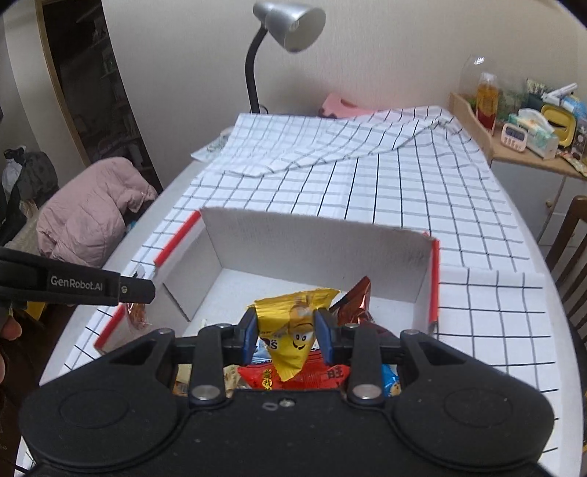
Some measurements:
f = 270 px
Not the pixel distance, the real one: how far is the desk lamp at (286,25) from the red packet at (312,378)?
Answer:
roughly 25.1 inches
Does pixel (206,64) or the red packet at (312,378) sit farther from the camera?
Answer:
pixel (206,64)
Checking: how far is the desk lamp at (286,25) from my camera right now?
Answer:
roughly 17.5 inches
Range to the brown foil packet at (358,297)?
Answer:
roughly 9.9 inches
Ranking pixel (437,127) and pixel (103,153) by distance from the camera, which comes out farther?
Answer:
pixel (103,153)
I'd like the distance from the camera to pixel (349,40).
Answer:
roughly 25.6 inches
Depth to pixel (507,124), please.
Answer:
roughly 19.4 inches
